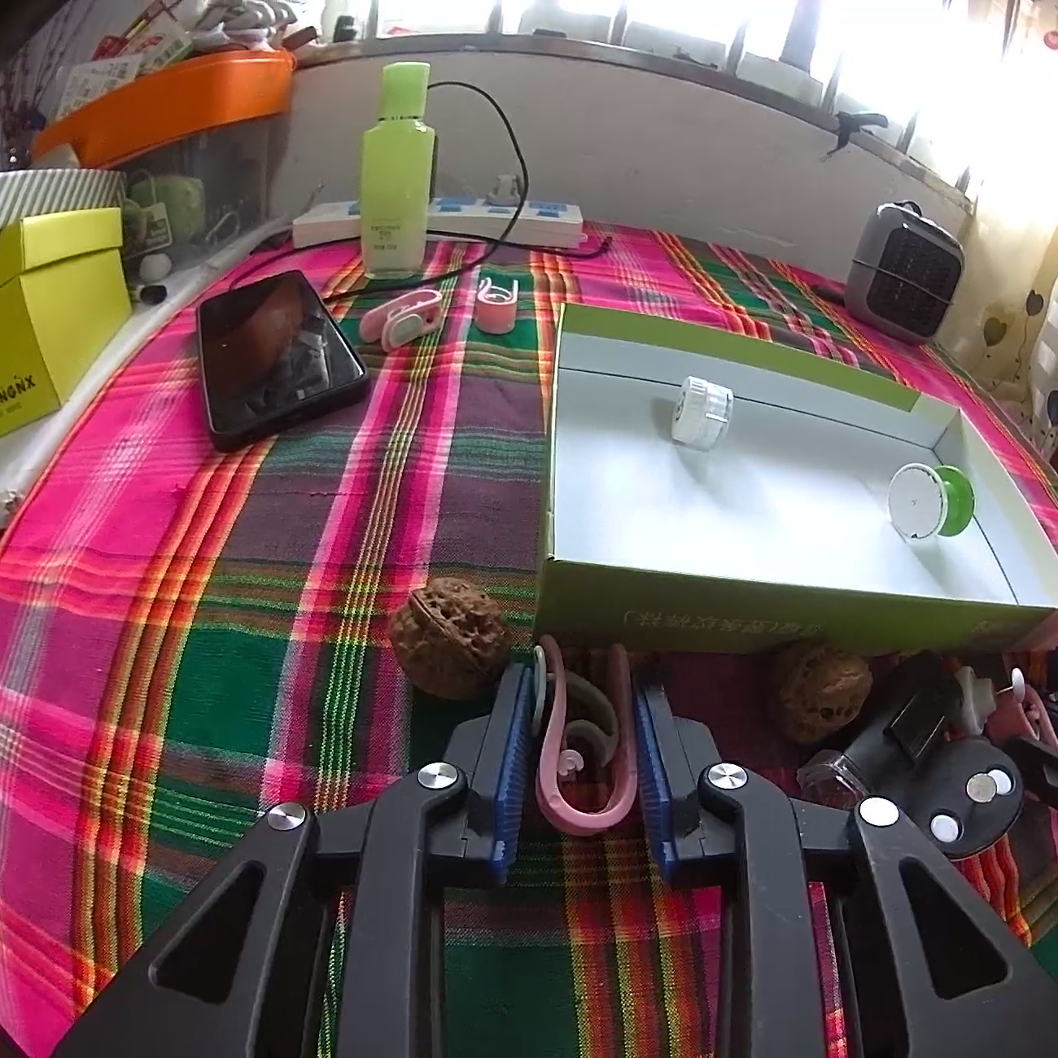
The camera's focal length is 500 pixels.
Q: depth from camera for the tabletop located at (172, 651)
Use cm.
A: I'd estimate 11.2cm.
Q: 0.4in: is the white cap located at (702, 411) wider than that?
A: yes
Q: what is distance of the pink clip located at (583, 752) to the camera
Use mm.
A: The camera is 120mm from the pink clip located at (583, 752).
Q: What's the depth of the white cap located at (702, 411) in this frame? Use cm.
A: 18.5cm from the camera.
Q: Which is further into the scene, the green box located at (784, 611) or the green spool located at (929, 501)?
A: The green spool, I'd say.
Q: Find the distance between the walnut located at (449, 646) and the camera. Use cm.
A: Somewhere near 11.0cm.
